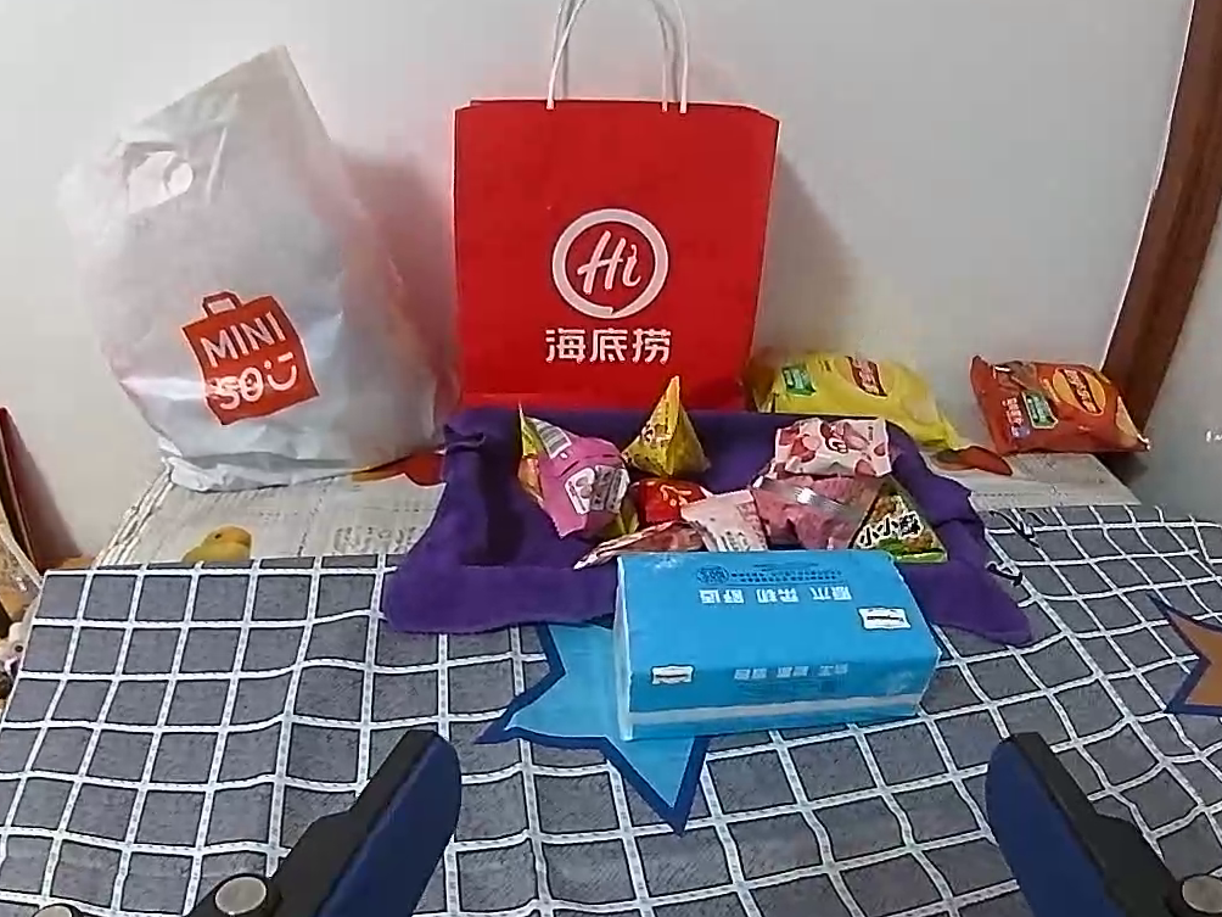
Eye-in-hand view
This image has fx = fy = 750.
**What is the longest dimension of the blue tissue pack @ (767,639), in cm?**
Approx. 16 cm

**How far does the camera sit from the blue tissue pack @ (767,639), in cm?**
Approx. 36 cm

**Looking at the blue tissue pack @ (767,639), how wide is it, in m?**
Approx. 0.09 m

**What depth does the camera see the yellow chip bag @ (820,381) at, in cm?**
Approx. 64 cm

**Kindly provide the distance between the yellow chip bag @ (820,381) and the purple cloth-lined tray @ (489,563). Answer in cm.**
Approx. 34 cm

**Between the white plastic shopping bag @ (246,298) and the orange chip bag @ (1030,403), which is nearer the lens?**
The white plastic shopping bag

